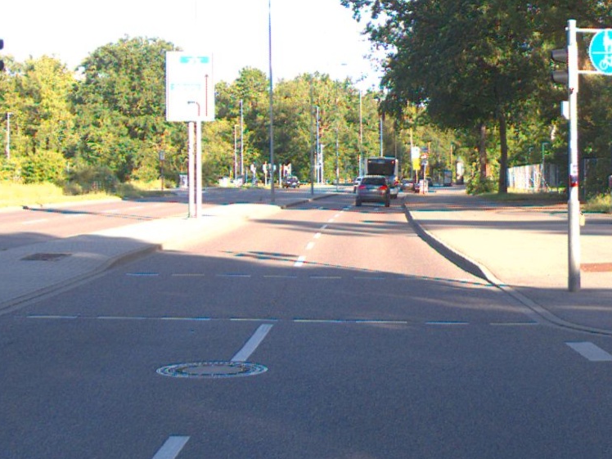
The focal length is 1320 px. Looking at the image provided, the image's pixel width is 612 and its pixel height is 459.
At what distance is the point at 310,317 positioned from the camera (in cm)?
1447

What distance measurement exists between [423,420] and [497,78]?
6325 centimetres

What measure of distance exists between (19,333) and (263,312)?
3094 millimetres

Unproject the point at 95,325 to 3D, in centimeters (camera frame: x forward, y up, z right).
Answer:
(1346, -91, -210)

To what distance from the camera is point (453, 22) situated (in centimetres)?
6770

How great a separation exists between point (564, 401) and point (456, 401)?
72 centimetres

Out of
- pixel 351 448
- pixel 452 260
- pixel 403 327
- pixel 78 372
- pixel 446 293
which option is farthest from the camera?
pixel 452 260

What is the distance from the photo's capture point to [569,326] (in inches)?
540

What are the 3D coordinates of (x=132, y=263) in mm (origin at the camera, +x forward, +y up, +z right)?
(23354, -562, -2994)

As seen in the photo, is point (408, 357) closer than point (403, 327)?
Yes

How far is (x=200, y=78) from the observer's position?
42458 millimetres

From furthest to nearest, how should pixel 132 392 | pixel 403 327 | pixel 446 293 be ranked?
pixel 446 293 → pixel 403 327 → pixel 132 392

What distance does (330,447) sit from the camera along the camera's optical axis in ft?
24.6

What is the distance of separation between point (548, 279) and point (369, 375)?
10183 mm

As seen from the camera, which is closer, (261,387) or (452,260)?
(261,387)

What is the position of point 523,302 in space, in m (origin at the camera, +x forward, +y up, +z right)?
(16.52, -0.88, 2.73)

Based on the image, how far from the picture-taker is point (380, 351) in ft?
37.7

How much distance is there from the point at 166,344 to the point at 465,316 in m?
4.08

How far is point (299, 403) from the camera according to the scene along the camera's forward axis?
8830mm

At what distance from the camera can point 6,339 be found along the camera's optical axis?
12.4 m

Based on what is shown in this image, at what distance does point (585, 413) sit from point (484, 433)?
855 millimetres

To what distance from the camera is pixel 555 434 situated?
770 cm

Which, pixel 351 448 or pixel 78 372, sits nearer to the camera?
pixel 351 448
